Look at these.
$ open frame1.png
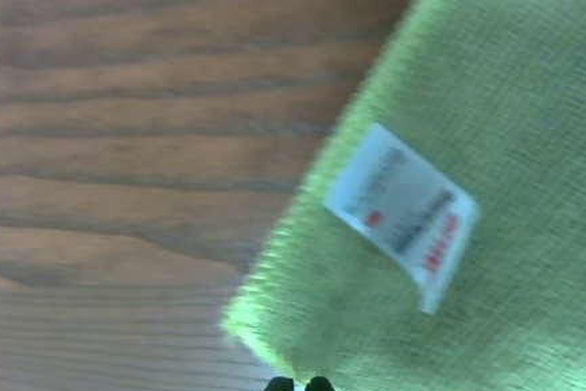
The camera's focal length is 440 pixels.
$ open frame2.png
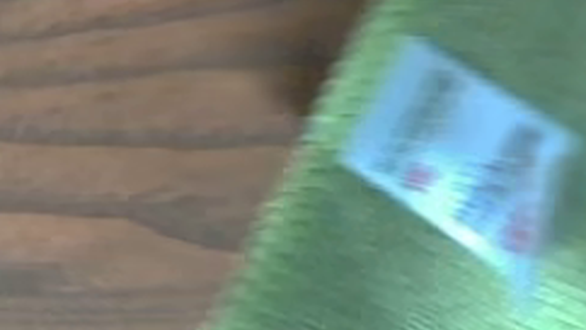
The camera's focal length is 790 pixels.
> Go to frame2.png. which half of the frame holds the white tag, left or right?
right
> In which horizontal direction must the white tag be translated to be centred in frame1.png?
left
